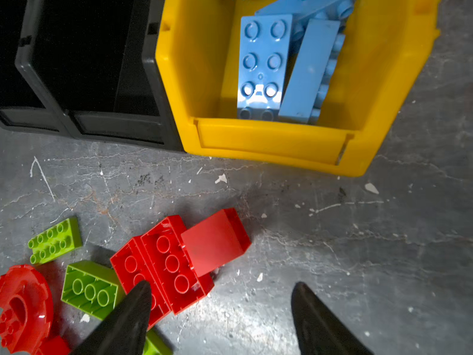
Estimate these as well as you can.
horizontal and vertical end effector correction for the blue lego at (x=265, y=31)	2.9 centimeters right, 10.6 centimeters up
horizontal and vertical end effector correction for the yellow bin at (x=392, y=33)	7.5 centimeters right, 10.0 centimeters up
the blue lego at (x=265, y=31) approach-axis distance ahead of gripper	8.7 centimeters
